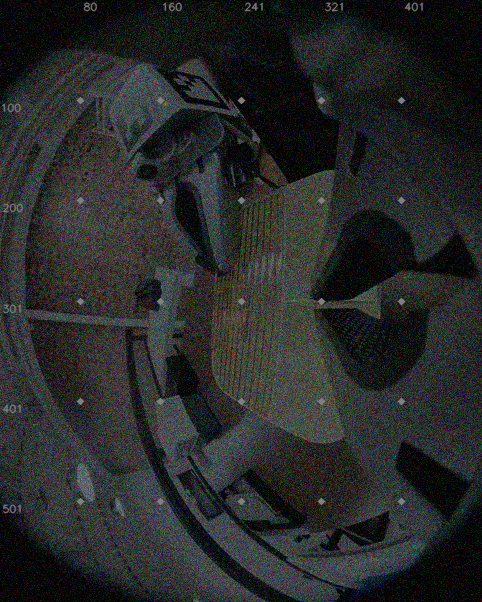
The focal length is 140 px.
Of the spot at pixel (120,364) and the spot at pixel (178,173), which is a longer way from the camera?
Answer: The farther one is the spot at pixel (120,364).
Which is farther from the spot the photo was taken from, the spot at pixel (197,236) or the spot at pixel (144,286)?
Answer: That's the spot at pixel (144,286).
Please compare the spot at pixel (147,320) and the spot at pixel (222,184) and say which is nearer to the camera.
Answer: The spot at pixel (222,184) is nearer.
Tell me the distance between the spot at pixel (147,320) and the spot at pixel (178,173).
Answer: 201.8 centimetres or so.
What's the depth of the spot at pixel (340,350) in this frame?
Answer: Estimated at 6.4 centimetres.
